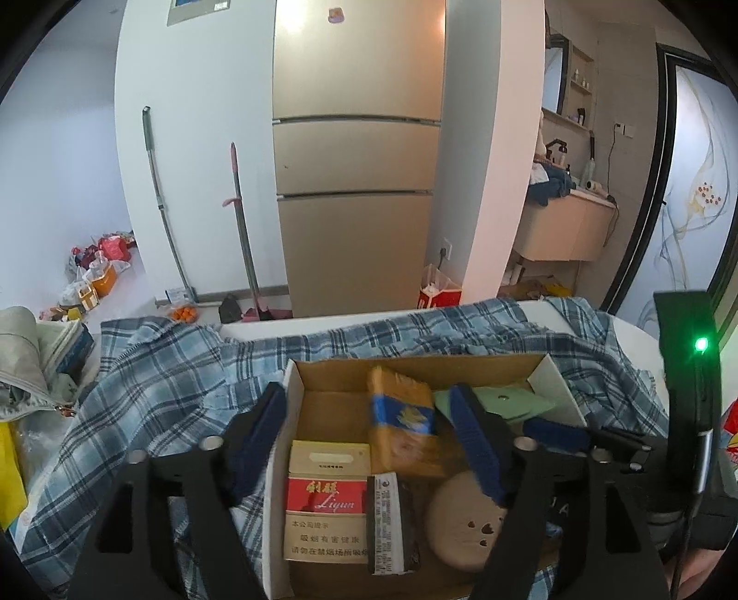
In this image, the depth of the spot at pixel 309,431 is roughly 21.1 cm.
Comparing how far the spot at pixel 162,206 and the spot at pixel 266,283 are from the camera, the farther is the spot at pixel 266,283.
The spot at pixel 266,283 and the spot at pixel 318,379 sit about 144.4 cm from each other.
